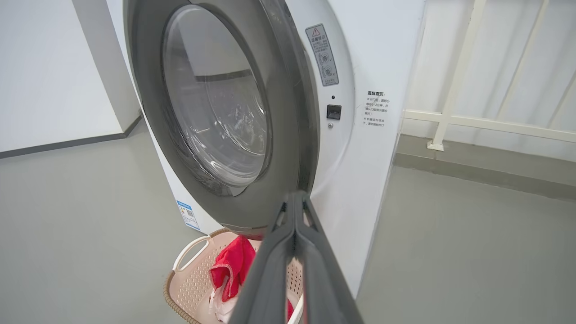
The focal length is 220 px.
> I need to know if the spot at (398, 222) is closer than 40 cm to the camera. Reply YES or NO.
NO.
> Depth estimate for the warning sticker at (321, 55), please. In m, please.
0.315 m.
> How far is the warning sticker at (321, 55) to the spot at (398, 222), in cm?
68.5 cm.
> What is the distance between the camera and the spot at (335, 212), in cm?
42.3 cm.
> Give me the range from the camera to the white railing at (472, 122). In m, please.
1.013 m.
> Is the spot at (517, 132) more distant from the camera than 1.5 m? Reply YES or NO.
NO.
